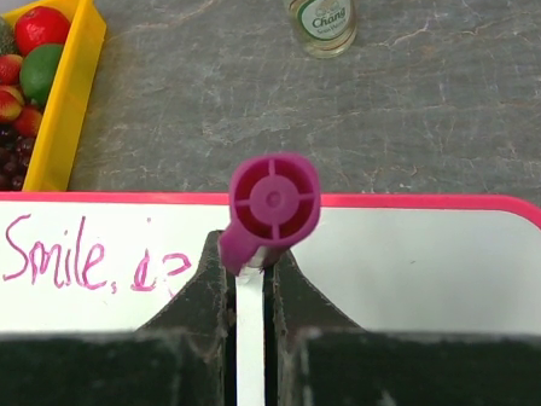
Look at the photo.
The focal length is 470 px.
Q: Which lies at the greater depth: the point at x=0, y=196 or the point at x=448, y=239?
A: The point at x=0, y=196 lies farther out.
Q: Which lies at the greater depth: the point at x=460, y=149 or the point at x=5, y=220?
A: The point at x=460, y=149 lies farther out.
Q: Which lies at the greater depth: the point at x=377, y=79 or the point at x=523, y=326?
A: The point at x=377, y=79 lies farther out.
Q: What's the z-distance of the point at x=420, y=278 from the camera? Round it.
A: About 19 cm.
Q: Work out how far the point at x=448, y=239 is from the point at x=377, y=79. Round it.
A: Close to 30 cm.
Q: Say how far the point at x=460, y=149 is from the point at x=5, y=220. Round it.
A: Close to 34 cm.
